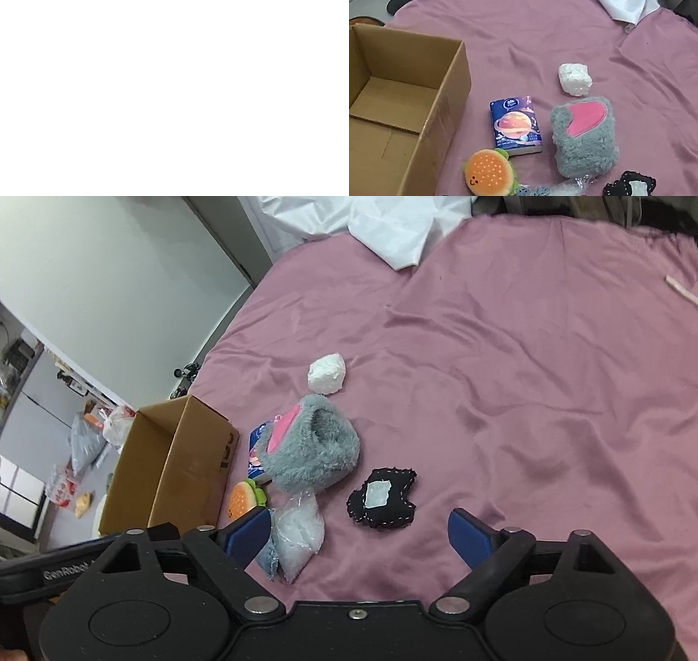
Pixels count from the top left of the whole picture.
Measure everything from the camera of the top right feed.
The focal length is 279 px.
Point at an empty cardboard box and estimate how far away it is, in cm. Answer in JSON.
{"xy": [370, 124], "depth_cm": 31.3}
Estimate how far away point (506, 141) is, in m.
0.30
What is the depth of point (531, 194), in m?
0.26
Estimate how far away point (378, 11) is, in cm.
111.3
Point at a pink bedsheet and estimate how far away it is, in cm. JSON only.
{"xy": [687, 109], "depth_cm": 37.5}
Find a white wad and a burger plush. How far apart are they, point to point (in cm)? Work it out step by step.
White wad: at (575, 79), depth ≈ 34.7 cm
Burger plush: at (489, 177), depth ≈ 27.6 cm
Offset across the image ≈ 15.3 cm
Depth offset = 34.7 − 27.6 = 7.1 cm
Total distance = √(offset across the image² + depth offset²) = √(15.3² + 7.1²) = 16.9 cm
